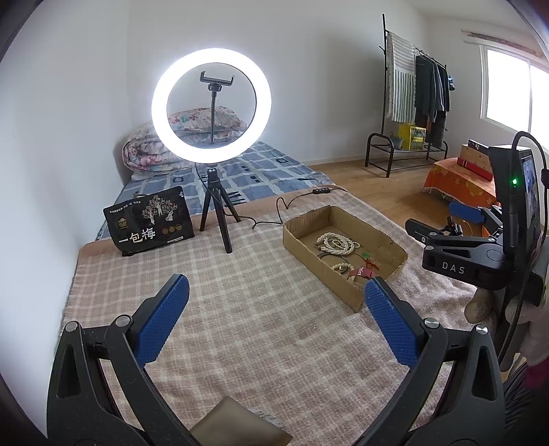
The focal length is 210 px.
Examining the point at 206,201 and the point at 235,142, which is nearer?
the point at 235,142

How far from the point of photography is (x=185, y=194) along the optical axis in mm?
830

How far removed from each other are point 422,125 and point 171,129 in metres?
2.65

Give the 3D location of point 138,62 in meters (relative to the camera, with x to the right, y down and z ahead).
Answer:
(-1.001, -1.128, 0.992)

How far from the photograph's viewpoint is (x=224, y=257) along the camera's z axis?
0.49 m

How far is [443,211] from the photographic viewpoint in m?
1.24

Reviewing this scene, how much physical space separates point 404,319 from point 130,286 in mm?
519

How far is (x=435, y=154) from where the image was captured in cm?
243.7

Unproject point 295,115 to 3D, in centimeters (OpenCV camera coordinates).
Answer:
(18.7, -90.8, 174.3)

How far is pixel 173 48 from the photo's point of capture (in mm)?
1051

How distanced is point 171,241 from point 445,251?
58.0 centimetres

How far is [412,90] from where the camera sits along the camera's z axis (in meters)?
1.57

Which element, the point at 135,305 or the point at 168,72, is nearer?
the point at 168,72

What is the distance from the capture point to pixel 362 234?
496 mm

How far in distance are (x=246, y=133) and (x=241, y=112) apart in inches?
51.90

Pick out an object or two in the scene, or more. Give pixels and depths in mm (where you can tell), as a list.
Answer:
- small tripod (223, 223): 511 mm
- red watch strap (360, 271): 356 mm
- shallow cardboard box (322, 271): 398 mm
- long white bead necklace (334, 242)
- black printed bag (150, 224): 488 mm

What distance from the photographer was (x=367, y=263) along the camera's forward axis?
44.0cm

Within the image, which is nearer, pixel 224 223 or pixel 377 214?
pixel 224 223
